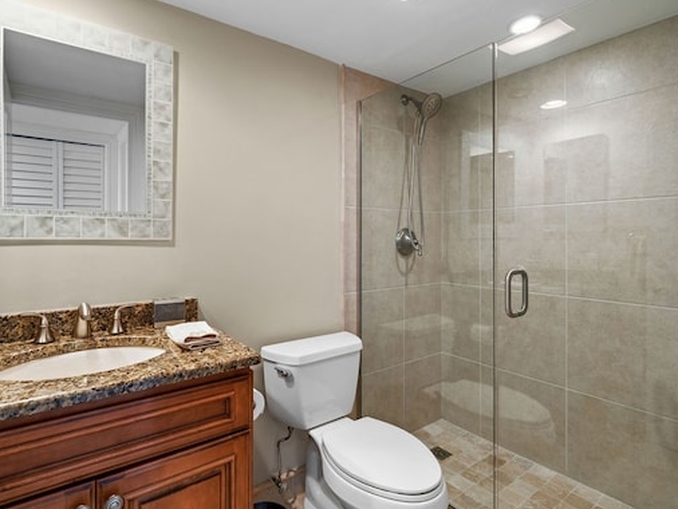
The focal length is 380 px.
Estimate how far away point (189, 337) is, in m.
1.28
